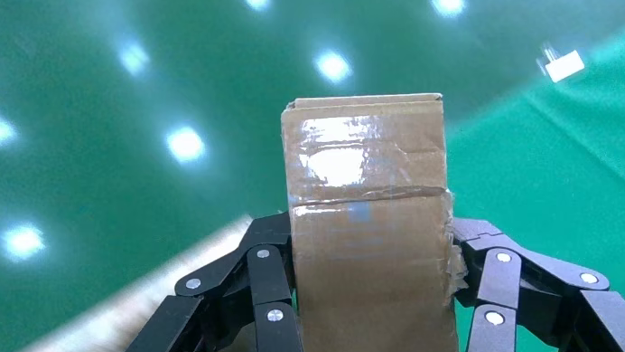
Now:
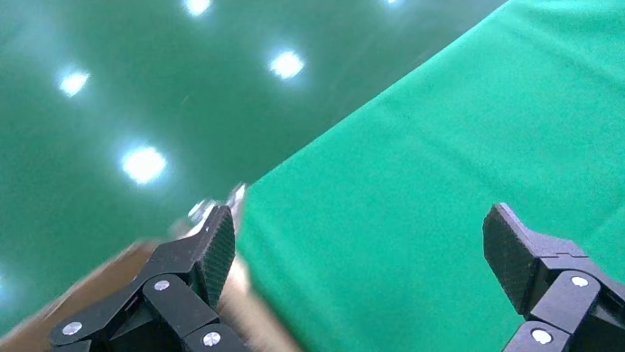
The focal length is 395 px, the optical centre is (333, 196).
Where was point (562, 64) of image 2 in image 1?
[572, 148]
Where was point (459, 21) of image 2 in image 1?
[491, 96]
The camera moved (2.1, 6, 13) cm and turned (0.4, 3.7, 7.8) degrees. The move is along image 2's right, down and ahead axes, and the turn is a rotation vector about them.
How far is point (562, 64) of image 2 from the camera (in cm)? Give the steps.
Same point in image 1: (572, 148)
Lens distortion: small
Without the rotation = (572, 148) rotated by (-0.4, -3.7, -7.8) degrees = (530, 123)
Disparity in y = 123 − 64 = 59 px
Pixels from centre = 123 − 196 = -73 px
Depth = (focal length × move down − pixels from centre × move ahead) / disparity = (395 × 6 − (-73) × 13) / 59 = (2370 − (-949)) / 59 = 3319 / 59 = 56.3 cm
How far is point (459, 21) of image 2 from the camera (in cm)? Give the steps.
Same point in image 1: (491, 96)
Lens distortion: small
Without the rotation = (491, 96) rotated by (-0.4, -3.7, -7.8) degrees = (448, 83)
Disparity in y = 83 − 21 = 62 px
Pixels from centre = 83 − 196 = -113 px
Depth = (focal length × move down − pixels from centre × move ahead) / disparity = (395 × 6 − (-113) × 13) / 62 = (2370 − (-1469)) / 62 = 3839 / 62 = 61.9 cm
